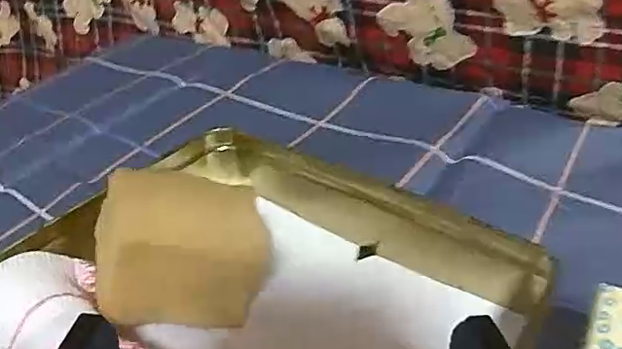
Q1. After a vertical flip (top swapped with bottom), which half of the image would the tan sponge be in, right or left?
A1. left

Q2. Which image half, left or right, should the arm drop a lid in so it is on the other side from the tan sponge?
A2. right

